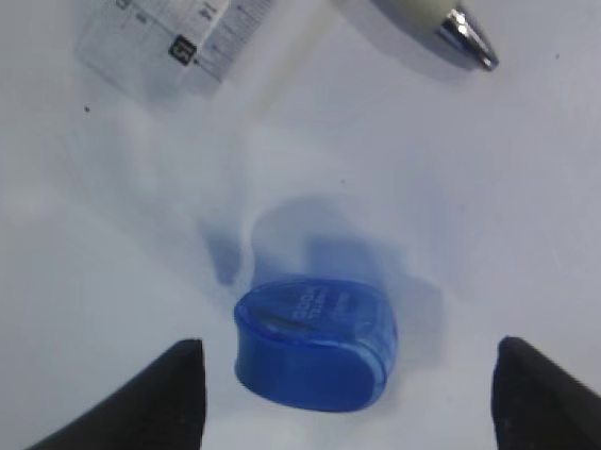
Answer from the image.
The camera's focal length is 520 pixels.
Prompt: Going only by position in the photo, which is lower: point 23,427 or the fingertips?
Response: point 23,427

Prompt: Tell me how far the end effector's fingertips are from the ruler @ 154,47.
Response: 9.0 centimetres

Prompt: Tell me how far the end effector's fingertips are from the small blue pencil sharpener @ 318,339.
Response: 1.5 centimetres

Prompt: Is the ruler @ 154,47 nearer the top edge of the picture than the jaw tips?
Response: yes

